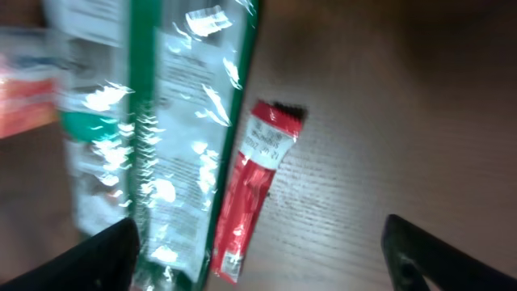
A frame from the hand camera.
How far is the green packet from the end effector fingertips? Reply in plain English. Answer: It measures 0.122 m.
